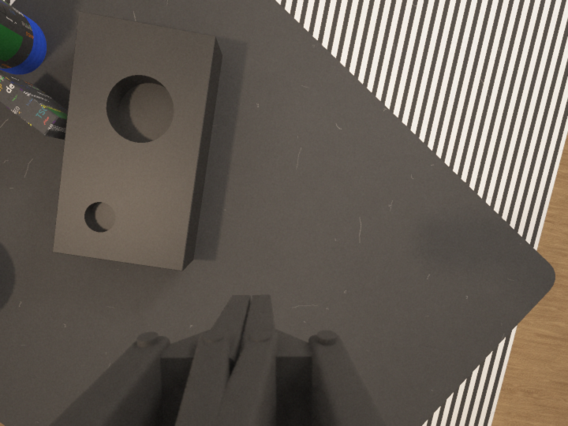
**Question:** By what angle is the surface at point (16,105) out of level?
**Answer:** roughly 0 degrees

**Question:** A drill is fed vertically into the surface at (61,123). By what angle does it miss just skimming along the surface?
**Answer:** roughly 0 degrees

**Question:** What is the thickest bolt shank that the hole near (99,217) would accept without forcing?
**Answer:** roughly 0.8 inches

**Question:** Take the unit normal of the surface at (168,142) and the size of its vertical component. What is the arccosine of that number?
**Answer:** roughly 0 degrees

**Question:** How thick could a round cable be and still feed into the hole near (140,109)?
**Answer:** roughly 1.8 inches

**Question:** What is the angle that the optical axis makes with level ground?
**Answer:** roughly 84 degrees

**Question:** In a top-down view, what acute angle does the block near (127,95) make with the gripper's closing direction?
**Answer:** roughly 80 degrees

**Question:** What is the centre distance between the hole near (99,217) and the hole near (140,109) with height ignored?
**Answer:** roughly 3.1 inches

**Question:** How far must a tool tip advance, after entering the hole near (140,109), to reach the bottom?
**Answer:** roughly 0.8 inches

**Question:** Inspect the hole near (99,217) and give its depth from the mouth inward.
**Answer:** roughly 0.4 inches

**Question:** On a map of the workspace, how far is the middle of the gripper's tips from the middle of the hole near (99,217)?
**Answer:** roughly 4.5 inches

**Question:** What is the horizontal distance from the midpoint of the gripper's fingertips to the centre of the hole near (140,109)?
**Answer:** roughly 5.0 inches

